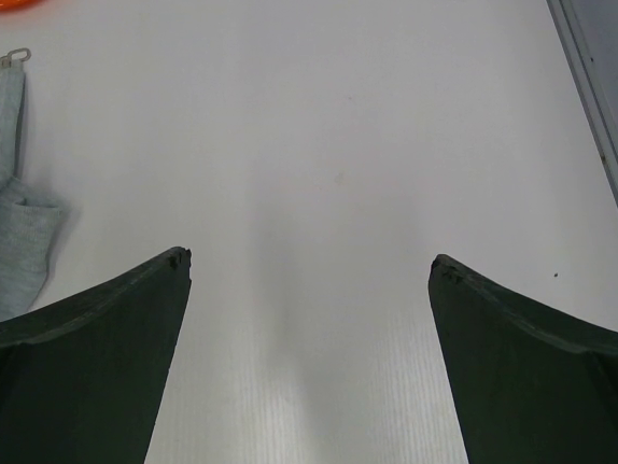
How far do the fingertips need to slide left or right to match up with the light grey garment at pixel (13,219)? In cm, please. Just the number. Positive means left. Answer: 27.6
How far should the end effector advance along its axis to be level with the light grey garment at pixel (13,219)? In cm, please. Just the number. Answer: 15.8
